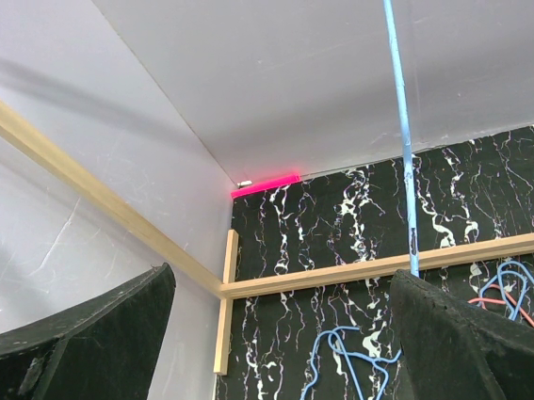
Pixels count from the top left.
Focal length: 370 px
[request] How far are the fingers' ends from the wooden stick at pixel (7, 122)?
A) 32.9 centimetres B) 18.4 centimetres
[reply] A)
